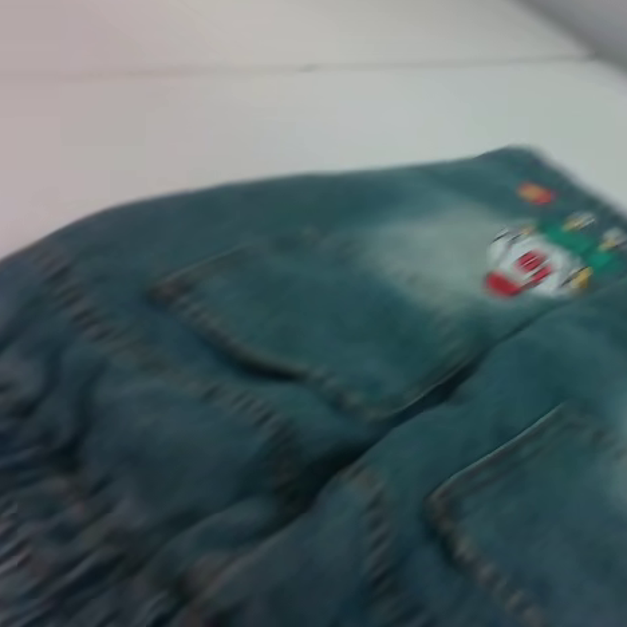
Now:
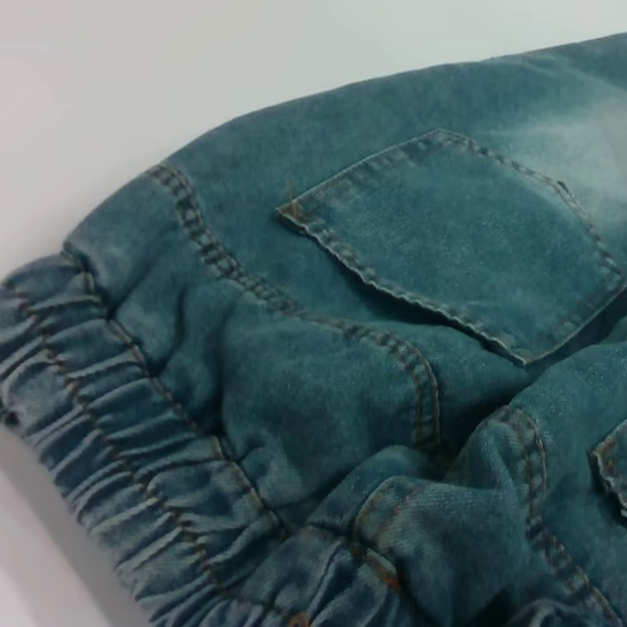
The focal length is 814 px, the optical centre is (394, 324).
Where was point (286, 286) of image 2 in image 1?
[155, 349]
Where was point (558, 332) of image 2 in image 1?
[403, 397]
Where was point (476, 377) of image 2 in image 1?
[327, 429]
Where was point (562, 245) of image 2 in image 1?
[410, 327]
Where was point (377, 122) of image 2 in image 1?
[248, 215]
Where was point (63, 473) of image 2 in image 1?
out of view
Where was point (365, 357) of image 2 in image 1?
[224, 411]
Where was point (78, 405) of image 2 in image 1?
out of view
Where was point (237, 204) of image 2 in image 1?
[112, 278]
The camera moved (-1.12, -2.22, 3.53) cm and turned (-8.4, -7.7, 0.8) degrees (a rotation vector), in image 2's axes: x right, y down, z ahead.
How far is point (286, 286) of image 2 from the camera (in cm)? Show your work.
Same point in image 1: (155, 349)
Lens distortion: small
Without the rotation = (155, 349) rotated by (8.4, 7.7, -0.8) degrees = (269, 233)
Disparity in y = 233 - 286 = -53 px
Pixels from centre = 233 - 324 = -91 px
Depth = (focal length * move down - pixels from centre * move ahead) / disparity = (814 * (-2.22) - (-91) * 3.53) / (-53) = (-1807.08 - (-321.23)) / (-53) = -1485.85 / (-53) = 28.0 cm
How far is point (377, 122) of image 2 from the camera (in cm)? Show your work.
Same point in image 1: (248, 215)
Lens distortion: small
Without the rotation = (248, 215) rotated by (8.4, 7.7, -0.8) degrees = (354, 94)
Disparity in y = 94 - 122 = -28 px
Pixels from centre = 94 - 324 = -230 px
Depth = (focal length * move down - pixels from centre * move ahead) / disparity = (814 * (-2.22) - (-230) * 3.53) / (-28) = (-1807.08 - (-811.9)) / (-28) = -995.18 / (-28) = 35.5 cm
